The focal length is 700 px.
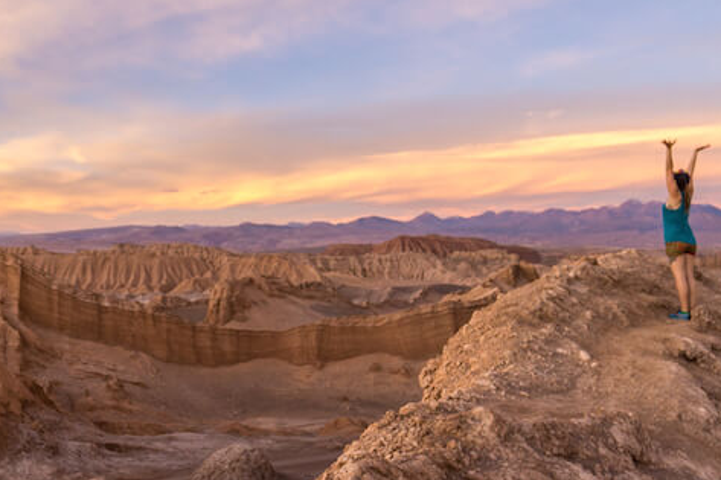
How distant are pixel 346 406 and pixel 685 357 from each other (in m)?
20.6

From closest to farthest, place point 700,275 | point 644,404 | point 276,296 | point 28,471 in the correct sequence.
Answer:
point 644,404
point 700,275
point 28,471
point 276,296

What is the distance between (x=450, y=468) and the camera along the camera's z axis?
3386mm

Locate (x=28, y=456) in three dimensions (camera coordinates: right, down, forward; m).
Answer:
(-7.53, 4.92, 15.15)

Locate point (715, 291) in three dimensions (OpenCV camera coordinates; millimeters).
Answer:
(4752, 722, 9842)

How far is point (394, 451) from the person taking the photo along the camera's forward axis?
137 inches

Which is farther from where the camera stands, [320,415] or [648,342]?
[320,415]

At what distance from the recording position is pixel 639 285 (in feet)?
27.9

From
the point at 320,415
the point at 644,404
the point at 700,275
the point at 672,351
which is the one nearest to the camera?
the point at 644,404

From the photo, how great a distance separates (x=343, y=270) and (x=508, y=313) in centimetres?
6963

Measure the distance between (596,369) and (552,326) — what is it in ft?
2.93

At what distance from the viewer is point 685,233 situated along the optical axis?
7.43m

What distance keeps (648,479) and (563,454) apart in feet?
1.54

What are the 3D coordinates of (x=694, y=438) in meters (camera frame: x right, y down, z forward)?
(2.10, 1.27, 4.59)

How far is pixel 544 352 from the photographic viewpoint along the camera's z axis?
5.88m

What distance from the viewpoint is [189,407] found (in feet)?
79.5

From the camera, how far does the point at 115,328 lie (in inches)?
1019

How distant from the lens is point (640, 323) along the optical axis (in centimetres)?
731

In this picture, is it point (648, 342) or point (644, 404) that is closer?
point (644, 404)

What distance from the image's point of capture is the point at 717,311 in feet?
24.7

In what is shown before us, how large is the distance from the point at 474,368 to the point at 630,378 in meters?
1.22

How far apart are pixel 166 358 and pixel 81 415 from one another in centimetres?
726

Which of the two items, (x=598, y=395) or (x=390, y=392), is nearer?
(x=598, y=395)
